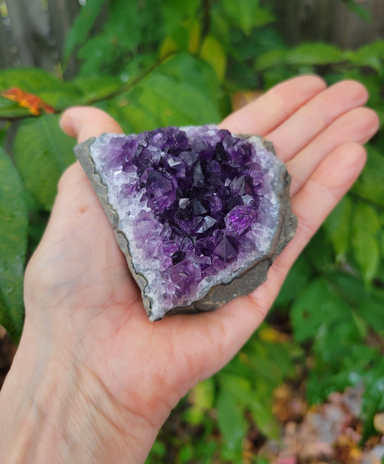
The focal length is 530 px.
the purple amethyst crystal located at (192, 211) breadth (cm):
8.7
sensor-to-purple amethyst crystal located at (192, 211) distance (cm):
20.0
